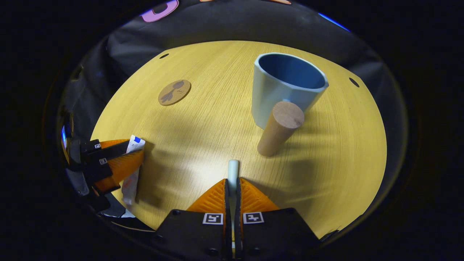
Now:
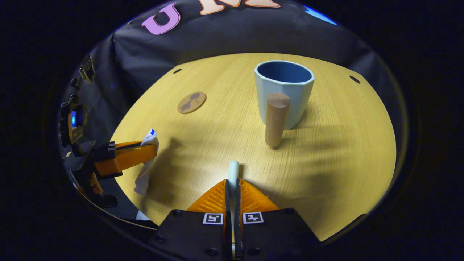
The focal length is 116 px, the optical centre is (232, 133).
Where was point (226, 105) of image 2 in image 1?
[213, 98]
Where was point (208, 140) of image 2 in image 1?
[192, 136]
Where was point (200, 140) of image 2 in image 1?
[184, 136]
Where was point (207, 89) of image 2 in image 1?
[193, 77]
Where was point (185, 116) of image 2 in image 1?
[165, 108]
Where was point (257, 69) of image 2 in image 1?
[258, 61]
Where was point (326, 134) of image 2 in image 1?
[320, 140]
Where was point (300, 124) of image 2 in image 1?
hidden
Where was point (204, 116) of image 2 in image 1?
[188, 110]
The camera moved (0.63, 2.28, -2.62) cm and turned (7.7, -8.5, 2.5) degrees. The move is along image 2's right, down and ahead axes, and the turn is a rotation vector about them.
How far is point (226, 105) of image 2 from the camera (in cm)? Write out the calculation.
Match in image 1: (213, 98)
Lens distortion: too large to triangulate
Depth ≈ 23.9 cm
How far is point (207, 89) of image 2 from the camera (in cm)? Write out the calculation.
Match in image 1: (193, 77)
Lens distortion: too large to triangulate
Depth ≈ 29.6 cm
